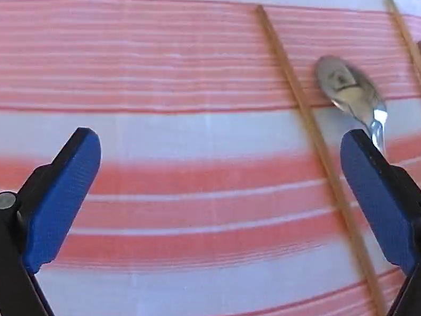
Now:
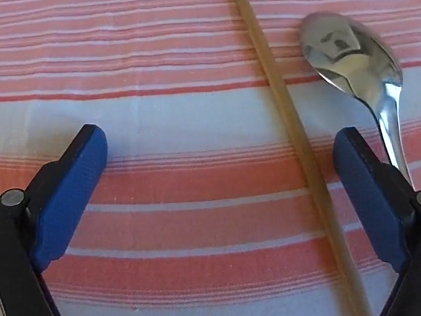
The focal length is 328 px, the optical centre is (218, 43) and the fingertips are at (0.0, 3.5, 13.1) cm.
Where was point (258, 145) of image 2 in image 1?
[295, 150]
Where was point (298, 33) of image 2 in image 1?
[314, 71]
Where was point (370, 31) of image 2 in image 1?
[363, 72]
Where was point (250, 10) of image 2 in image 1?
[283, 51]
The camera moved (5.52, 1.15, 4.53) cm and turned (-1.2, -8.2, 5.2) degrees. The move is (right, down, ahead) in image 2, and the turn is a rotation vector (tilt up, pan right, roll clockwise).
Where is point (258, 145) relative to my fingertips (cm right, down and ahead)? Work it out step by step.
Same point in image 1: (295, 150)
Lens distortion: small
Without the rotation = (295, 150) rotated by (1.2, 8.2, -5.2) degrees = (356, 137)
Shift in x = 356 - 258 = 98 px
Pixels from centre = 356 - 218 = 138 px
Depth = (focal length * move right - pixels from centre * move ahead) / shift = (328 * 5.52 - 138 * 4.53) / 98 = (1810.56 - 625.14) / 98 = 1185.42 / 98 = 12.1 cm
Right of the camera: about 1.5 cm
Down from the camera: about 3.9 cm
Offset = (right, down, depth) - fingertips = (1.5, 3.9, 12.1) - (0.0, 3.5, 13.1) = (1.5, 0.4, -1.0) cm
If I closed now, would that point be between the fingertips? yes
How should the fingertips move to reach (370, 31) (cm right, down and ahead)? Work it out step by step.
Same point in image 1: (363, 72)
Lens distortion: too large to triangulate
Estimated depth: about 13.9 cm
Right of the camera: about 7.0 cm
Down from the camera: about -0.5 cm
Offset = (right, down, depth) - fingertips = (7.0, -0.5, 13.9) - (0.0, 3.5, 13.1) = (7.0, -4.0, 0.8) cm
If I closed now, would that point be between the fingertips? no
